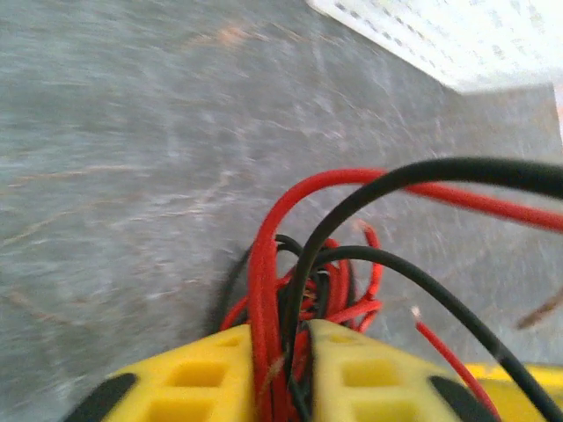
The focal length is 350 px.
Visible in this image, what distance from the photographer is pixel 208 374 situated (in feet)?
0.236

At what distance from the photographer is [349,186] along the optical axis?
0.211 meters

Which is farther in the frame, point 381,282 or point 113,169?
point 381,282

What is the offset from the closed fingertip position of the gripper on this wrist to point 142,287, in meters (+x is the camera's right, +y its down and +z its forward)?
(-0.053, -0.006, 0.038)

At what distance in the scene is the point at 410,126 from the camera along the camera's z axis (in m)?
0.262

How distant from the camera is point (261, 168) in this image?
0.568 feet

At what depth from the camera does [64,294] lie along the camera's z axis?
0.117 metres

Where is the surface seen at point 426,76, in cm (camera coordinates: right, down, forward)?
(12.4, -11.2, 28.6)

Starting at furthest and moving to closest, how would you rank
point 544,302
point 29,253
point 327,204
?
point 544,302
point 327,204
point 29,253

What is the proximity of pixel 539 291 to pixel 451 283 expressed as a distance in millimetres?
190

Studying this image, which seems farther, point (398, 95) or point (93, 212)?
point (398, 95)

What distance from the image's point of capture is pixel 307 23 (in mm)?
208

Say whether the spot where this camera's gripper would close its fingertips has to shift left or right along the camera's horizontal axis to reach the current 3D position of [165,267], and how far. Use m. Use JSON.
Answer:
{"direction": "left", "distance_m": 0.046}

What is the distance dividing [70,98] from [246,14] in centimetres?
10.2

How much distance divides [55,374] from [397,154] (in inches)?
8.97

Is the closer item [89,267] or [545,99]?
[89,267]

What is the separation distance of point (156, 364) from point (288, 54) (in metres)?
0.177

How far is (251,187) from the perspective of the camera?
0.550 feet

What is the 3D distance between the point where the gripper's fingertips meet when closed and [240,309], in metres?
0.059

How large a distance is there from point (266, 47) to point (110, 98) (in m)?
0.090

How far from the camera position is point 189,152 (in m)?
0.151

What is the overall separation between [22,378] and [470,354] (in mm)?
289

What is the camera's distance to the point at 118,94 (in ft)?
0.446

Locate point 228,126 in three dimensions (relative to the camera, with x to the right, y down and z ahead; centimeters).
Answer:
(-2.3, -4.1, 16.5)

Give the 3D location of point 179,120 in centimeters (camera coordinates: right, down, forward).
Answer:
(-4.3, -4.0, 15.0)

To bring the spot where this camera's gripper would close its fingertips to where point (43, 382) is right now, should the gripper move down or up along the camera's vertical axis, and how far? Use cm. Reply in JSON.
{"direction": "down", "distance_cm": 2.0}

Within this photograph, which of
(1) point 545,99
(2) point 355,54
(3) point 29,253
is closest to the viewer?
(3) point 29,253
